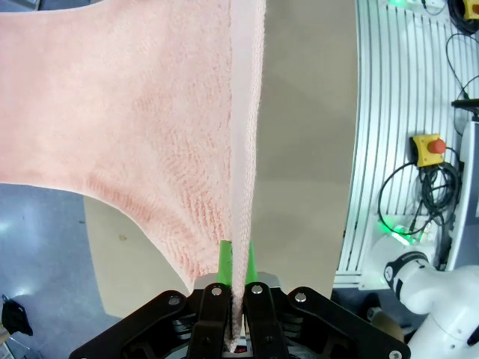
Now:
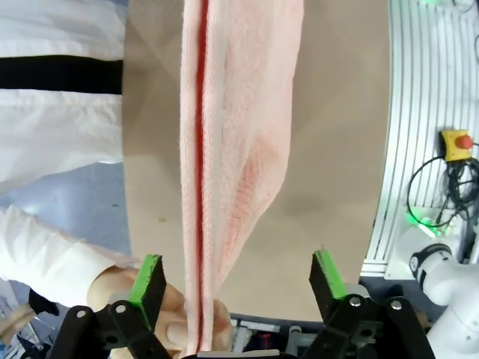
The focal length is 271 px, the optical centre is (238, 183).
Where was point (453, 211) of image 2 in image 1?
[427, 217]
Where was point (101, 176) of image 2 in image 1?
[67, 192]
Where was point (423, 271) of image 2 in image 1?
[399, 280]
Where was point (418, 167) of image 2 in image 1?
[388, 175]
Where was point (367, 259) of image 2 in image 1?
[339, 270]
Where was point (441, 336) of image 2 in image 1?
[423, 346]
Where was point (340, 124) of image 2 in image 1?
[304, 133]
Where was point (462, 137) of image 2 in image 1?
[434, 142]
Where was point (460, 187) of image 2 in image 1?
[434, 192]
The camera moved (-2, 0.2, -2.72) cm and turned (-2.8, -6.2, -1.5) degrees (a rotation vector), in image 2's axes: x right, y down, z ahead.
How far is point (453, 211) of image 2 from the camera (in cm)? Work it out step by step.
Same point in image 1: (427, 217)
Lens distortion: too large to triangulate
Depth by eye ≈ 61.5 cm
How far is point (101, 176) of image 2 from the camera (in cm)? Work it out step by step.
Same point in image 1: (67, 192)
Lens distortion: too large to triangulate
Depth by eye ≈ 165.2 cm
